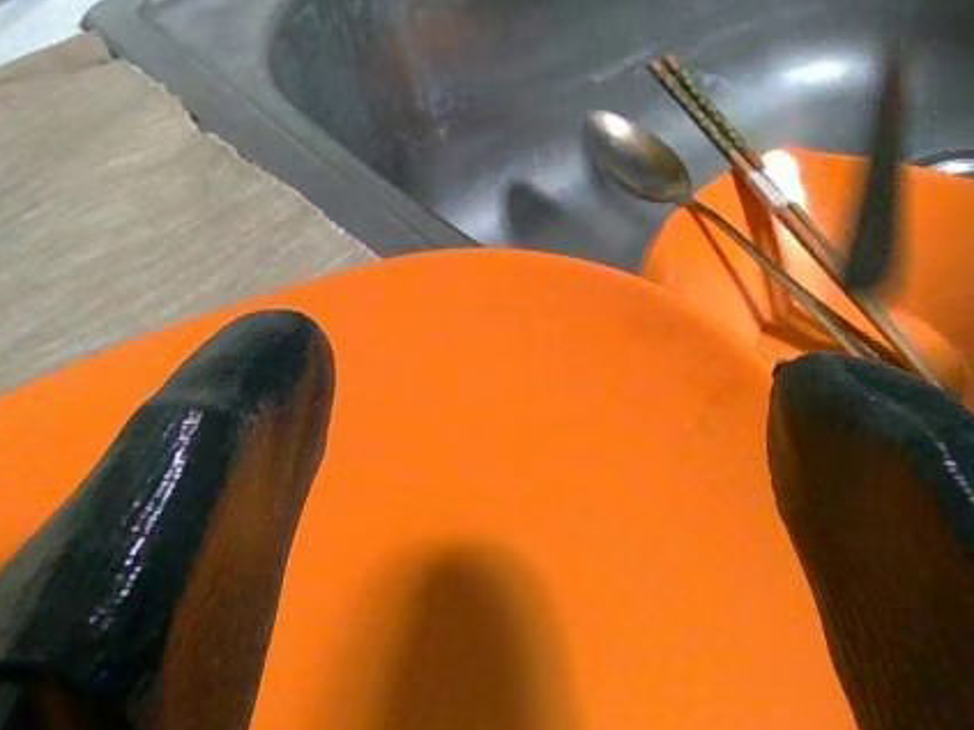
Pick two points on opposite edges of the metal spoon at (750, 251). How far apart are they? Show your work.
Actual span ≈ 17.7 cm
Edge pixels: (587, 120), (880, 355)
Span in pixels = √((880 − 587)² + (355 − 120)²) = 376 px
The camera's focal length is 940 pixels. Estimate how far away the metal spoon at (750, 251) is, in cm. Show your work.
Distance from the camera = focal length × actual span / span in pixels = 940 × 17.7 / 376 = 44.2 cm
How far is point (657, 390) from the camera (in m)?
0.16
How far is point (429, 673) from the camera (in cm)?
13.9
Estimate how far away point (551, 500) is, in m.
0.15
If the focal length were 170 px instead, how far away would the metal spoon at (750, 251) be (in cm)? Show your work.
Distance from the camera = focal length × actual span / span in pixels = 170 × 17.7 / 376 = 8.0 cm
